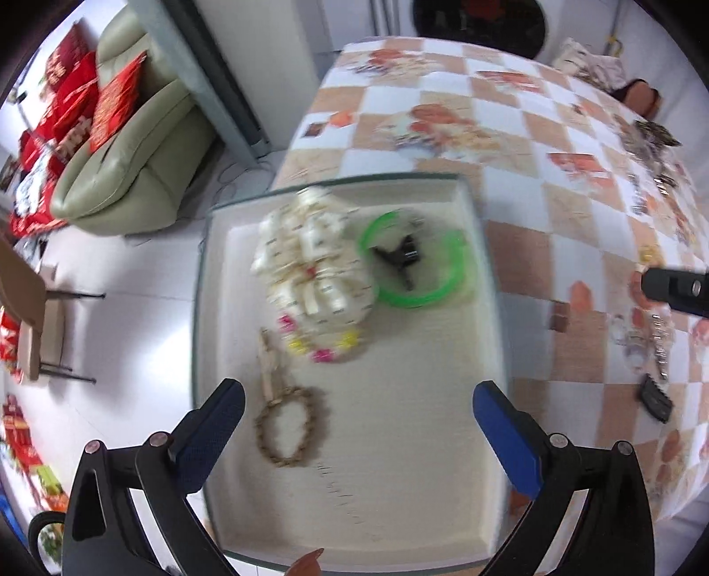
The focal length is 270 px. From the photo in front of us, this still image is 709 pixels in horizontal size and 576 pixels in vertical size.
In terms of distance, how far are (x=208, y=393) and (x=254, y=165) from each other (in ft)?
3.475

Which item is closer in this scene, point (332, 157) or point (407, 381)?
point (407, 381)

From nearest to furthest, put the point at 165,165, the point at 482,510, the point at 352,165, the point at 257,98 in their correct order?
1. the point at 482,510
2. the point at 352,165
3. the point at 165,165
4. the point at 257,98

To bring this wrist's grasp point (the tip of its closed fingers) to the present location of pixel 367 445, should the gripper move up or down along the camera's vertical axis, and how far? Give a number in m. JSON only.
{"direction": "down", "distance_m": 0.065}

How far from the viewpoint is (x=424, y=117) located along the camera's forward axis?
251 millimetres

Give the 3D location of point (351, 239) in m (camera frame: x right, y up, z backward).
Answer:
(-0.004, 0.043, -0.180)

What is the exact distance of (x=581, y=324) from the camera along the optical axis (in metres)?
0.179

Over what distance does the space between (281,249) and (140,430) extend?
1.226m

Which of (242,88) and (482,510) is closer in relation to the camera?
(482,510)

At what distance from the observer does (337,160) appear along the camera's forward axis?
0.246 meters

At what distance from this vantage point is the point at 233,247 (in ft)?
0.755

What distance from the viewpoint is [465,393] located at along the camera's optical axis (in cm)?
17.8

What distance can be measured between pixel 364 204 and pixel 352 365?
132 millimetres

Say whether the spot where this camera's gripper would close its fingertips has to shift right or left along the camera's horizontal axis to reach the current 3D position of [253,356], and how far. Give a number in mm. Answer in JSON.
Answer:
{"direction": "left", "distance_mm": 82}

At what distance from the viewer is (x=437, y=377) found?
0.183 m

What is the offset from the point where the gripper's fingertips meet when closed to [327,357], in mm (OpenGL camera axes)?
(-21, -3, -56)

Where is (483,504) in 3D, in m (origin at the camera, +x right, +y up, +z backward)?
(0.097, -0.156, -0.152)

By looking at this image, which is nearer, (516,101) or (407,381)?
(407,381)

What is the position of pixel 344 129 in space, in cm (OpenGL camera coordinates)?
(-1.4, 19.1, -25.7)

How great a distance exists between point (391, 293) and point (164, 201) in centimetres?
90.9

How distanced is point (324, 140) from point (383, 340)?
21.8 centimetres

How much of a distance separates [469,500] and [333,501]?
0.104 meters

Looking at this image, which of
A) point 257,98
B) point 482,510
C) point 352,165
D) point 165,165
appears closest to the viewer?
point 482,510

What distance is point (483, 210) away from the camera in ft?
0.705

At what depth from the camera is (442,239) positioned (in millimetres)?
204

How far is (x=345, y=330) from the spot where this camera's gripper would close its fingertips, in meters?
0.062

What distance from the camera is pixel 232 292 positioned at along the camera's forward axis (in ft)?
0.715
